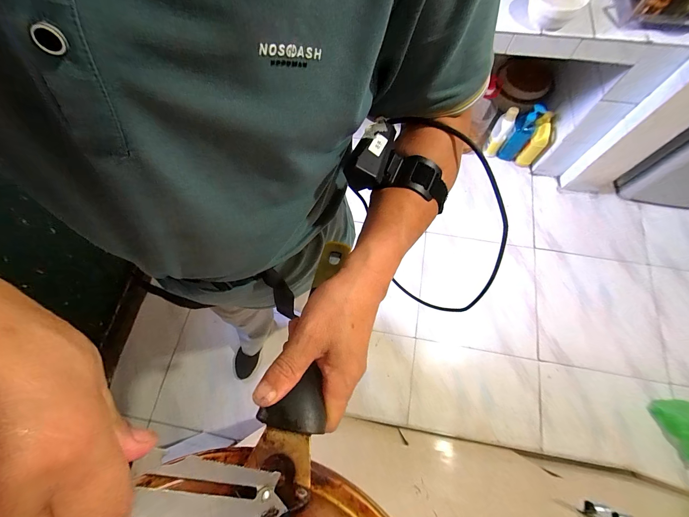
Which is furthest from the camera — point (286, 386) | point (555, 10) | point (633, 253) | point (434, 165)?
point (633, 253)

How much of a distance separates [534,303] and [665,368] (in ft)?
1.801

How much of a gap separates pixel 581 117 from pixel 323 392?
150.2 cm

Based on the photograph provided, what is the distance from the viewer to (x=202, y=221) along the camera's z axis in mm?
237

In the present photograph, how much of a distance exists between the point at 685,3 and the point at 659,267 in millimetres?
973

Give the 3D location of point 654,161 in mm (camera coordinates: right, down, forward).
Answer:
(1261, -394, 1195)

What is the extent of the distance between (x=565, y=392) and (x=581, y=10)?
52.45 inches

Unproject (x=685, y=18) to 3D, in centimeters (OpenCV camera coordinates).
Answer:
(95.2, -67.2, 82.0)

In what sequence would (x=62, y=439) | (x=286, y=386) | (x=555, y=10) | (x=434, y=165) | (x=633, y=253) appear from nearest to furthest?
(x=62, y=439), (x=286, y=386), (x=434, y=165), (x=555, y=10), (x=633, y=253)

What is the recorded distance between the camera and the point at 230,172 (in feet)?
0.724

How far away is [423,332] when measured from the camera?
1275 mm

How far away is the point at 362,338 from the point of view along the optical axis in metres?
0.230

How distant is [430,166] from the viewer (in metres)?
0.280

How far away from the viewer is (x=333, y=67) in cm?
19.0

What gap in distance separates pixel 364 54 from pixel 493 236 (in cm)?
141.0

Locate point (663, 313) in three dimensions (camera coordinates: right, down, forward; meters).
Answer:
(1.359, 0.234, 1.253)

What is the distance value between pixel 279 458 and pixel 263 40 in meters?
0.260

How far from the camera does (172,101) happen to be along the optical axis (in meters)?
0.161

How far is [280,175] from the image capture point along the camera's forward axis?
243 millimetres

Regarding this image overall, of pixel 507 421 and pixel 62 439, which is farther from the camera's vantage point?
pixel 507 421

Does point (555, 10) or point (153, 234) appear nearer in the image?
point (153, 234)

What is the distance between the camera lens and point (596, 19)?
0.890 m

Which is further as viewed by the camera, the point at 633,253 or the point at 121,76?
the point at 633,253
